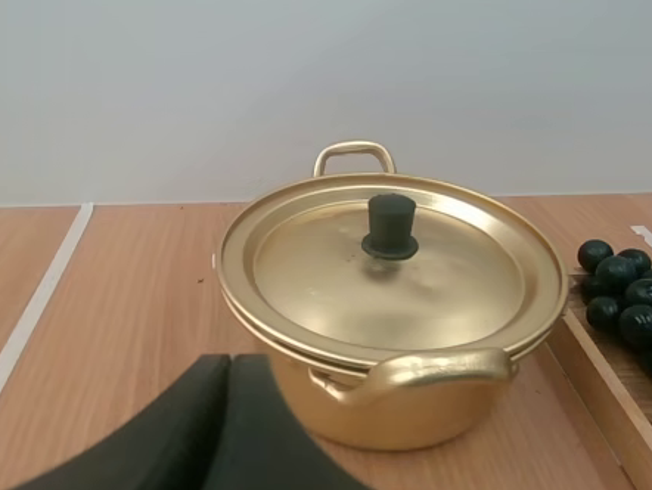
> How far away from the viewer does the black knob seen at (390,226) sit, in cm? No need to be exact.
Somewhere near 28 cm.
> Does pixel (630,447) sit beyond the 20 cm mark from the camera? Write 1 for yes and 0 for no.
1
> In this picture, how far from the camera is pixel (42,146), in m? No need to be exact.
Roughly 0.46 m from the viewpoint.
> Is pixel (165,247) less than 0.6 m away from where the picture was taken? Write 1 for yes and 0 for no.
1
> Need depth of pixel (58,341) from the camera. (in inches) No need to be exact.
That's 13 in.
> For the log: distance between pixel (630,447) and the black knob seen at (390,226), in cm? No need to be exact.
About 15 cm apart.
